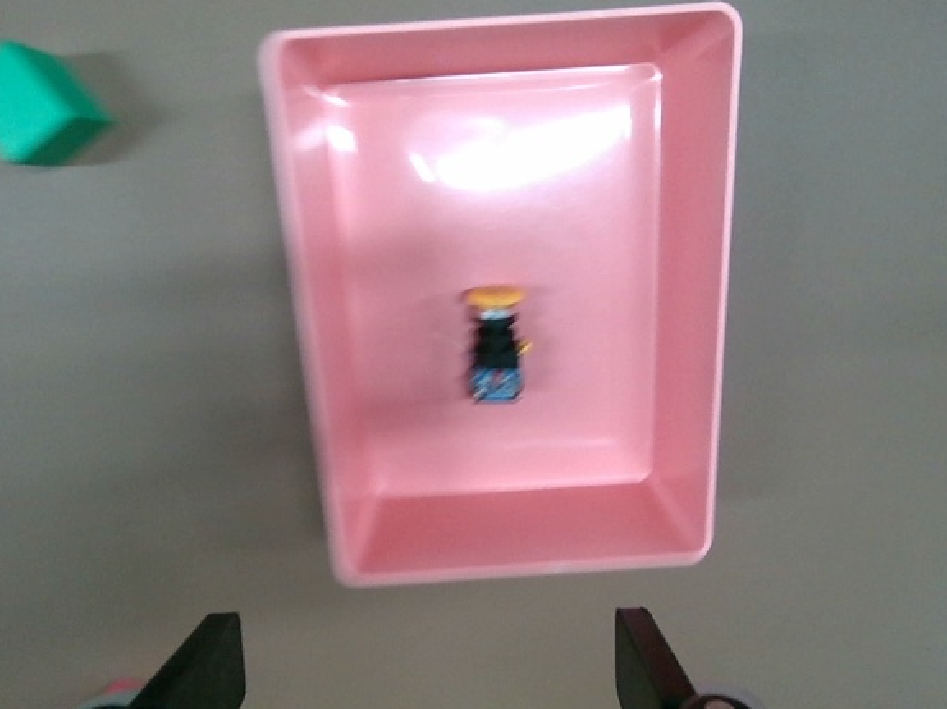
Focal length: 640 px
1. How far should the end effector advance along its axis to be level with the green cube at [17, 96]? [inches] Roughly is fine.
9in.
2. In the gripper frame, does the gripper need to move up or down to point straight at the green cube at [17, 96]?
Up.
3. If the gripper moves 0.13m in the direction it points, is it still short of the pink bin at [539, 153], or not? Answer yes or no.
Yes.
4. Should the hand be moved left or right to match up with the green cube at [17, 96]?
Left.
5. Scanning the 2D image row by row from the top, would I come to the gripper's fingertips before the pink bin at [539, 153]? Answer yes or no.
No.
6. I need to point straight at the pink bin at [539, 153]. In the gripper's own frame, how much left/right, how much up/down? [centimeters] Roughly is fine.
Right by 6cm and up by 19cm.
